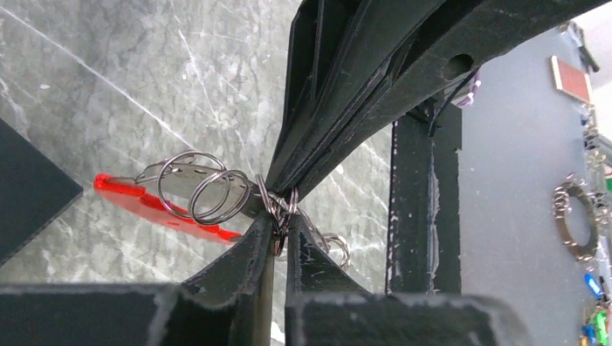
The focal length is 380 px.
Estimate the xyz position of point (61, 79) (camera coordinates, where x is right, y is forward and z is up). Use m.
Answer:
(-0.188, 0.285, 0.072)

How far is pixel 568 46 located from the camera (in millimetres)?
820

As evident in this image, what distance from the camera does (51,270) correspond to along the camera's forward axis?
0.254 m

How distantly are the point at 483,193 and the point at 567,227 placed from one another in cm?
22.4

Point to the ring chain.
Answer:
[195,188]

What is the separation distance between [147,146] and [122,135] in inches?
0.80

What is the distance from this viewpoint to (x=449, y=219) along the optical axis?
1.571 ft

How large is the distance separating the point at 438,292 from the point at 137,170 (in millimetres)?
351

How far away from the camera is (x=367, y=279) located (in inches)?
15.59

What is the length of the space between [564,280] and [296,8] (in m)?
0.575

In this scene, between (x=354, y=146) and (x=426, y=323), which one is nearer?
(x=426, y=323)

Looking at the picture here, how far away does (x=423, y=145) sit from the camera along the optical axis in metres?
0.488

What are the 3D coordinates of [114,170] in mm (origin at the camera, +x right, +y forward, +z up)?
(-149, 290, 2)

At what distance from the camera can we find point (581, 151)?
28.90 inches

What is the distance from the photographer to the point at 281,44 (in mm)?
405

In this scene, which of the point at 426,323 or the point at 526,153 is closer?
the point at 426,323

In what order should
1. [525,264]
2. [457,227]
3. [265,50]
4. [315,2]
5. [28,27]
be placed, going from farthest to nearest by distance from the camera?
[525,264] → [457,227] → [265,50] → [28,27] → [315,2]

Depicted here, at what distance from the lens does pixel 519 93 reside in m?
0.657
